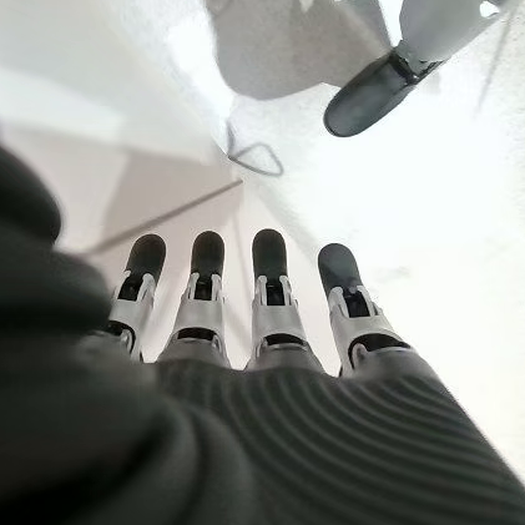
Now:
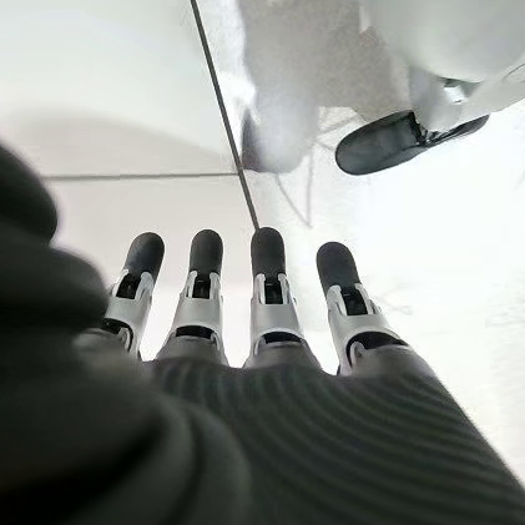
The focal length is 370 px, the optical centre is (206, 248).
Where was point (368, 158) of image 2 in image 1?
[359, 115]
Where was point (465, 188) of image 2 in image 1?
[463, 108]
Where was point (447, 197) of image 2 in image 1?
[449, 123]
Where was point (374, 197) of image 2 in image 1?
[380, 150]
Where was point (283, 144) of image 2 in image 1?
[270, 135]
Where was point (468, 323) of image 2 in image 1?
[518, 232]
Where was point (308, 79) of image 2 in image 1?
[271, 65]
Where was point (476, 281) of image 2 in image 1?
[509, 189]
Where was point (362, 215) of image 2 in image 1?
[375, 172]
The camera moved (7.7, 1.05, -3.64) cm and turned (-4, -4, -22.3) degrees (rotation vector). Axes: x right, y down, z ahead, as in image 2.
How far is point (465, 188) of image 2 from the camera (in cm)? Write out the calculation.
Match in image 1: (463, 108)
Lens distortion: small
With the camera's turn undone = (463, 108) rotated by (4, 4, 22.3) degrees = (551, 193)
Parallax in x = 551 - 465 = 86 px
Pixels from centre = 551 - 206 = 345 px
Depth = (focal length · move right - pixels from centre · move ahead) / parallax = (370 · 7.7 - 345 · (-3.64)) / 86 = (2849 - (-1255.8)) / 86 = 4104.8 / 86 = 47.7 cm
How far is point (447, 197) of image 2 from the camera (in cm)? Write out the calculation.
Match in image 1: (449, 123)
Lens distortion: small
With the camera's turn undone = (449, 123) rotated by (4, 4, 22.3) degrees = (529, 202)
Parallax in x = 529 - 447 = 82 px
Pixels from centre = 529 - 206 = 323 px
Depth = (focal length · move right - pixels from centre · move ahead) / parallax = (370 · 7.7 - 323 · (-3.64)) / 82 = (2849 - (-1175.72)) / 82 = 4024.72 / 82 = 49.1 cm
